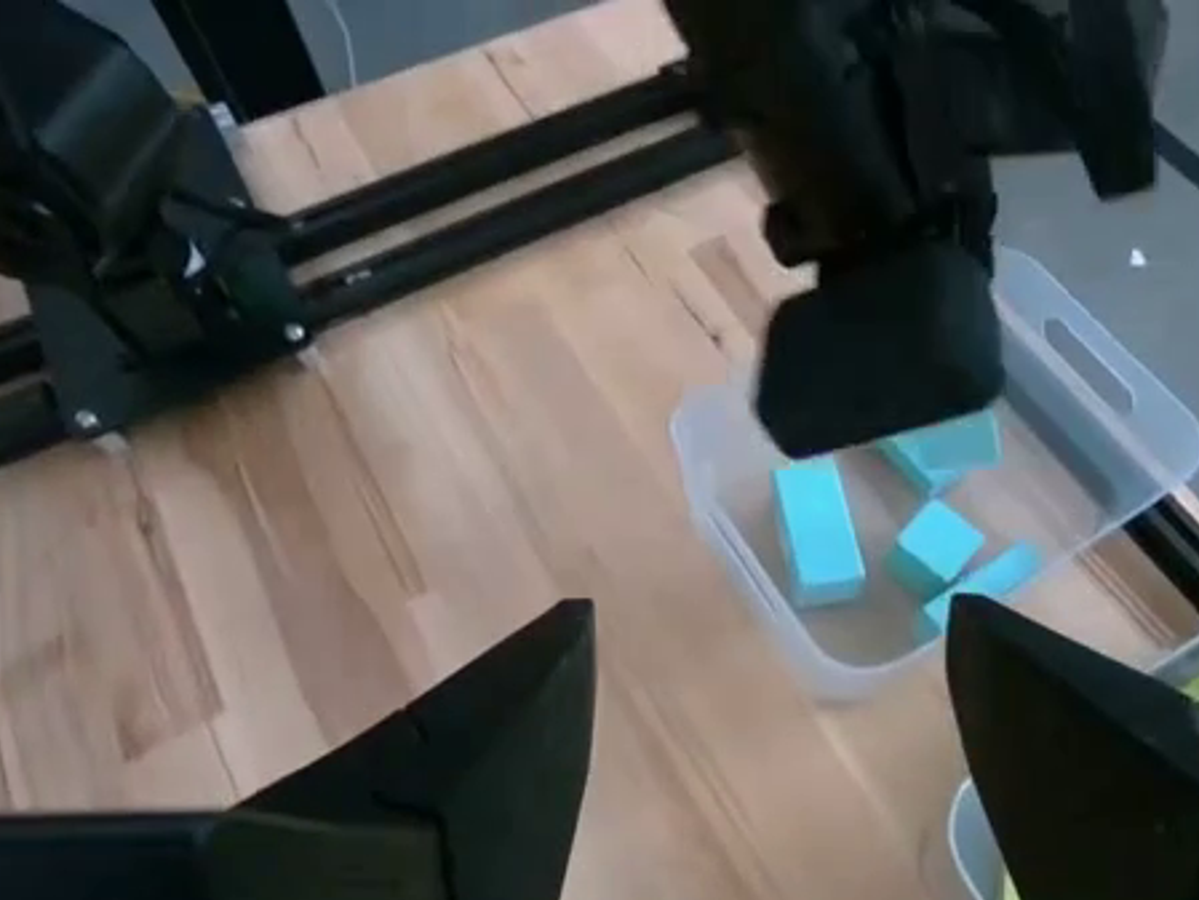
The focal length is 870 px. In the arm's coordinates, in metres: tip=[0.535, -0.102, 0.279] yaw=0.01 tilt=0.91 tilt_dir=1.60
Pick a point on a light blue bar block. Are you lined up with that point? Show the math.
Light blue bar block: at (1000, 570)
Going straight down, the gripper lands at: (741, 890)
Gap right in the picture ≈ 0.114 m
Gap up in the picture ≈ 0.124 m
Picture right, in the arm's axes = (cos(yaw), sin(yaw)) = (cos(0.01), sin(0.01)) = (1.000, 0.010)
Picture up, in the arm's axes = (-sin(yaw), cos(yaw)) = (-0.010, 1.000)
Move = gap right × picture right + gap up × picture up = 0.114 × (1.000, 0.010) + 0.124 × (-0.010, 1.000) = (0.113, 0.125) m
Goal = tip + move = (0.535, -0.102) + (0.113, 0.125) = (0.648, 0.023) m
Distance to move = √(0.113² + 0.125²) = 0.169 m
Lined up (within 0.02 m)? 0.169 ≥ 0.02, so no
